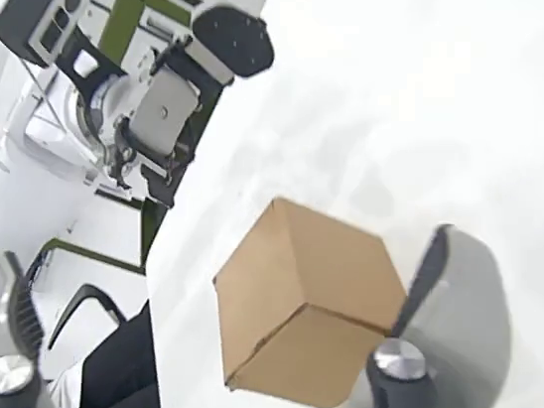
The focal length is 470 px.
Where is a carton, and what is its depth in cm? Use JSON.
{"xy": [308, 308], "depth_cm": 22.3}
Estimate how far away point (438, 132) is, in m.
0.29
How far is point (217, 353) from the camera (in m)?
0.47
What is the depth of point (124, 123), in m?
0.32
